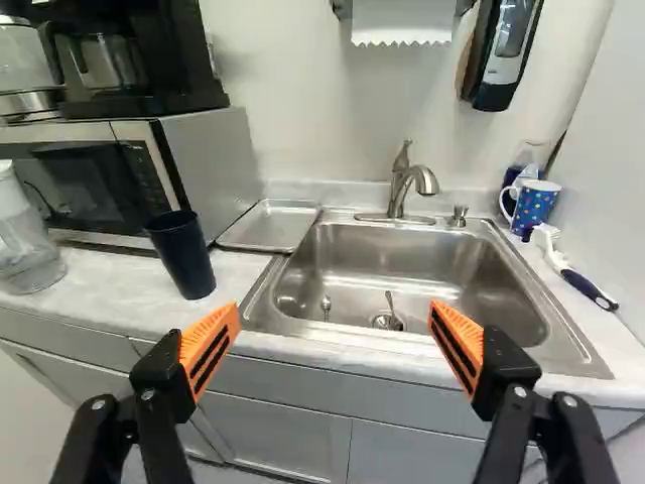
To put a marker next to the dark cup at pixel (175,234) on the side farthest from the patterned mug at pixel (538,194), should it go on the left or right of the dark cup at pixel (175,234) in the photo?
left
Which of the patterned mug at pixel (538,194) or the dark cup at pixel (175,234) could a straight wire from the camera reach using the shorter length?
the dark cup
To stop the patterned mug at pixel (538,194) from being pushed sideways into the dark cup at pixel (175,234), which side of the patterned mug at pixel (538,194) should a stopper go on, right or left, as the camera sees it?
left
